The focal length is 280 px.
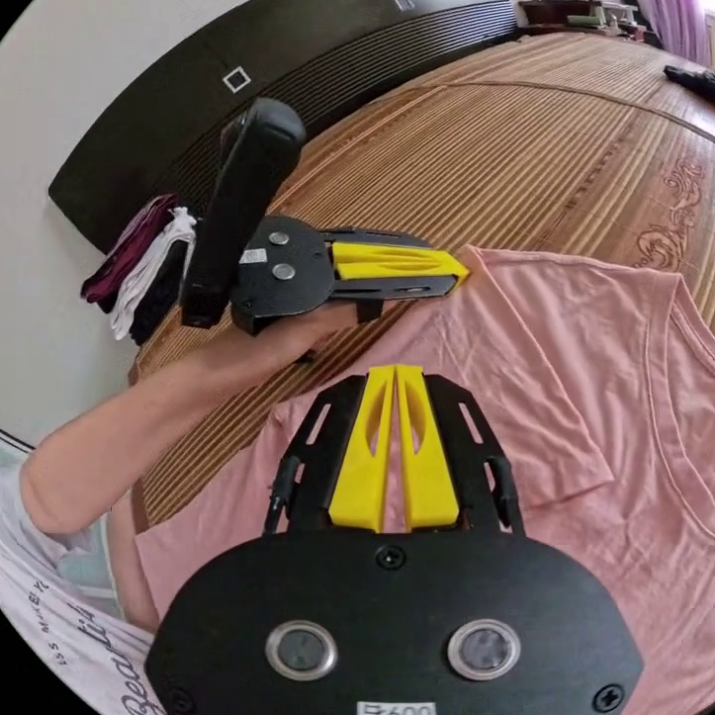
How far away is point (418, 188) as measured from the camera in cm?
32.5

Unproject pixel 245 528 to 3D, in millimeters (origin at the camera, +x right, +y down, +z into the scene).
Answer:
(-118, 174, 247)

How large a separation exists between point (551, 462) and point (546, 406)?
0.126 feet

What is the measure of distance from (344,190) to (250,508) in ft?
1.537

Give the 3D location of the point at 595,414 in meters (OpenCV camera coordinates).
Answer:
(0.155, 0.042, 0.139)

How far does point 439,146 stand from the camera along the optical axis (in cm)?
34.4

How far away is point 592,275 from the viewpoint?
0.166 metres

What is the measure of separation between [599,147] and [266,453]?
53.6 cm

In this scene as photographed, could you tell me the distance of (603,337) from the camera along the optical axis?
14.9 centimetres

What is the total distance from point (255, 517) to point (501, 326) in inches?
11.32

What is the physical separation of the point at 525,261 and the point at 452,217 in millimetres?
110

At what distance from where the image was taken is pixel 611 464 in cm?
12.2

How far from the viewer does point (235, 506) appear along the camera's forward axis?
26.3 cm

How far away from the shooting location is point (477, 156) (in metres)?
0.297

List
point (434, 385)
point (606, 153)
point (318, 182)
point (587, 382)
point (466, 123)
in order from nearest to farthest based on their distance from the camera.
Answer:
1. point (434, 385)
2. point (587, 382)
3. point (606, 153)
4. point (466, 123)
5. point (318, 182)

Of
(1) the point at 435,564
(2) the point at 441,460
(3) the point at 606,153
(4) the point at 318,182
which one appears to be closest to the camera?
(1) the point at 435,564

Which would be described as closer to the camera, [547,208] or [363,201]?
[547,208]

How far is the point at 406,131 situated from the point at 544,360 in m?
0.501

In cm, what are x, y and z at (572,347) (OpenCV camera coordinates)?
(15.4, -0.5, 16.2)

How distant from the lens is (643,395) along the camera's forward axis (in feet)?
0.398

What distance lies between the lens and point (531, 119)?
27.2 centimetres

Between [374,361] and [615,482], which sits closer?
[615,482]

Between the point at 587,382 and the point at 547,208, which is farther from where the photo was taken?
the point at 547,208
